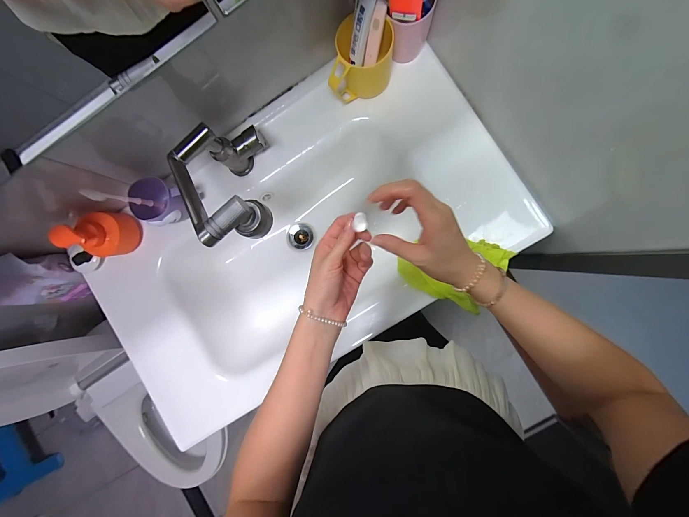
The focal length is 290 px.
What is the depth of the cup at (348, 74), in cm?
49.6
